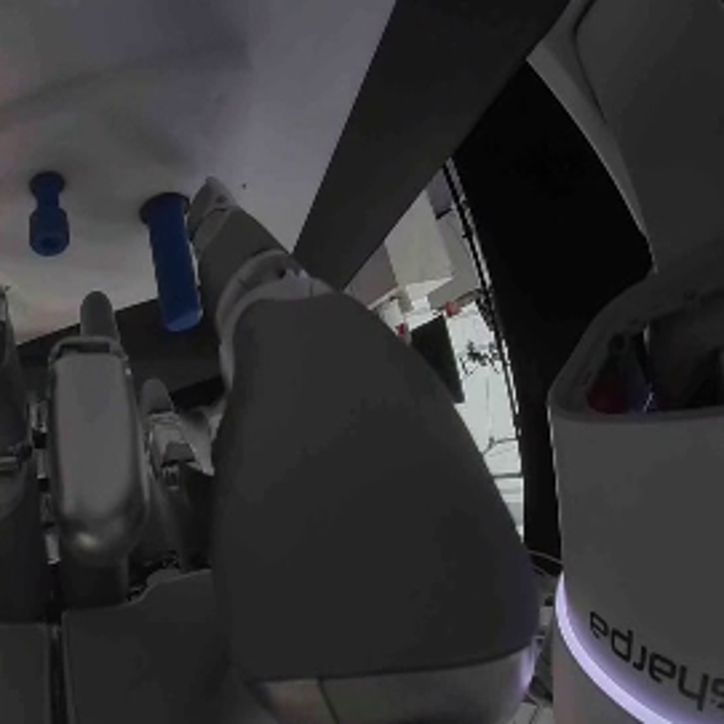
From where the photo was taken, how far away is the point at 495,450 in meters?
3.596

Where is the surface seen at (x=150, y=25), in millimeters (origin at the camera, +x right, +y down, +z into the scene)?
(-48, -71, 65)

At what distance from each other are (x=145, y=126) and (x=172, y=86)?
0.047 feet

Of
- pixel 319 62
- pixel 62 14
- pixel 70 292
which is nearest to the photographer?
pixel 62 14

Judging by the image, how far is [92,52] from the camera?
0.060 m

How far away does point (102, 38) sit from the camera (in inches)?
2.33

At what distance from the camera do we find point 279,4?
0.081 meters

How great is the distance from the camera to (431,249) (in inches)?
69.80

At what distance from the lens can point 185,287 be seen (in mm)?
118

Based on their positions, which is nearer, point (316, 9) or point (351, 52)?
point (316, 9)

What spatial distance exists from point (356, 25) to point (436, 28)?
0.038 m

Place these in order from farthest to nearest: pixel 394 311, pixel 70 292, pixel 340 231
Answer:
pixel 394 311 → pixel 340 231 → pixel 70 292

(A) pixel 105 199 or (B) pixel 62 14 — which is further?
(A) pixel 105 199

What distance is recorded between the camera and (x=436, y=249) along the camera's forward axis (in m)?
1.790

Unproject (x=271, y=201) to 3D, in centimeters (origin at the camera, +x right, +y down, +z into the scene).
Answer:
(-4.5, -6.7, 17.5)

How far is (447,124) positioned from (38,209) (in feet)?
0.655

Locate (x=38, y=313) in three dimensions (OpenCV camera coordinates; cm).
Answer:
(-18.0, -2.3, 14.6)

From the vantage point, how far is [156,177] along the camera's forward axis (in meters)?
0.111

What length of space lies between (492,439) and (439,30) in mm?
3787

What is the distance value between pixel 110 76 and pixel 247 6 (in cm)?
4.1

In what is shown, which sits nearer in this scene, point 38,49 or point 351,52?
point 38,49

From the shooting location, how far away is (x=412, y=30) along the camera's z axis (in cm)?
11.5

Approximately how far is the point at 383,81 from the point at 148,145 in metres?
0.096
